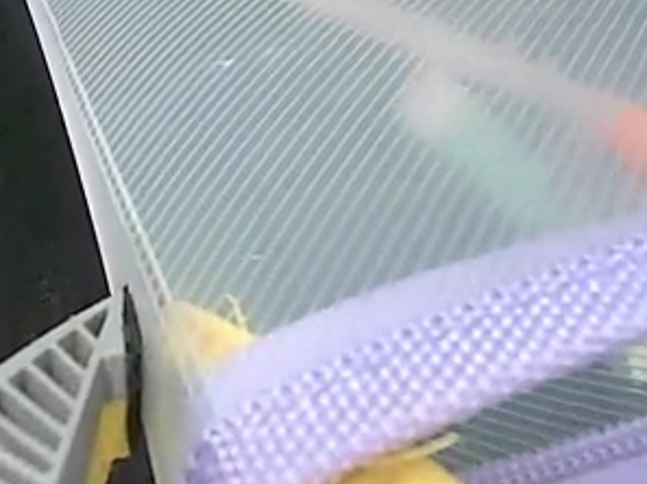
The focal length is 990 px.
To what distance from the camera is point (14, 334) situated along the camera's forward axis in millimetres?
265

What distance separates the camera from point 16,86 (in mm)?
259

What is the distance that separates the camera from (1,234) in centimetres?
26.2

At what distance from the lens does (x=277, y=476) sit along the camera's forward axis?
92mm

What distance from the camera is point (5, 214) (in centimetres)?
26.2

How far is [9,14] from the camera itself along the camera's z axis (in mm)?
256

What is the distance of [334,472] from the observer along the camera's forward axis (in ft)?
0.305

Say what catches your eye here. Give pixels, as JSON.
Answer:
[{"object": "purple pouch", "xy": [443, 136]}]
